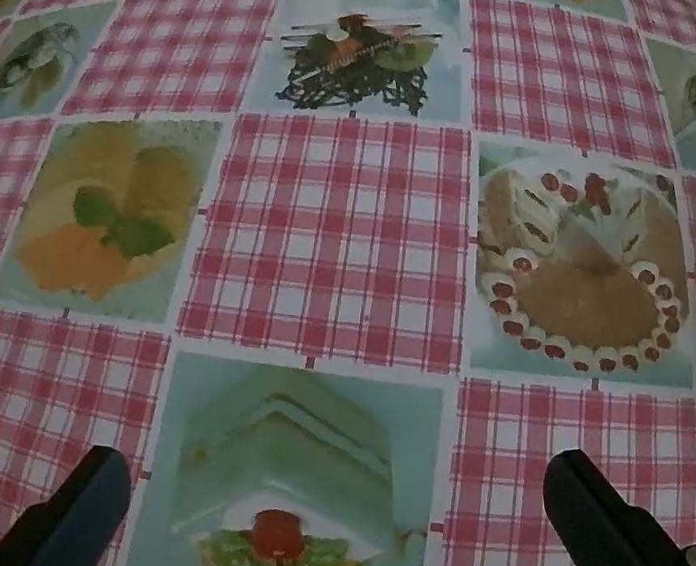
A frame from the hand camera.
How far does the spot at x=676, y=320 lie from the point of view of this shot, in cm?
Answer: 20.3 cm
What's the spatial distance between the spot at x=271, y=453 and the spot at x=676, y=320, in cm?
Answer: 19.7 cm
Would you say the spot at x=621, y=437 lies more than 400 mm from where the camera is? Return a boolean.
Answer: false
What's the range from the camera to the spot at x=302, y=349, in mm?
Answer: 207 mm
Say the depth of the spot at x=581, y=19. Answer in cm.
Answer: 27.9 cm
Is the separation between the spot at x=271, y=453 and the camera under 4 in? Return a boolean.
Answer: false
